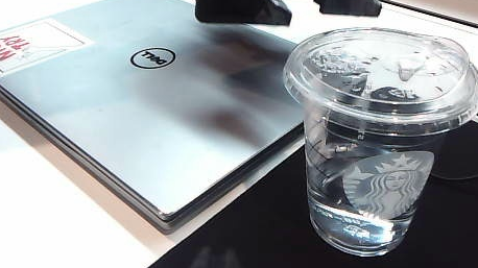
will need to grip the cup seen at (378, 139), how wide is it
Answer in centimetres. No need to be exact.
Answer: about 8 centimetres
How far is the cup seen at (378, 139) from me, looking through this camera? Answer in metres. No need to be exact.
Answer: about 0.22 metres
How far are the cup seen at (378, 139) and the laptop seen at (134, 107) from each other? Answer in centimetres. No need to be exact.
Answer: about 21 centimetres
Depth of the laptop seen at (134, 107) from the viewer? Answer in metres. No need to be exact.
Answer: about 0.36 metres
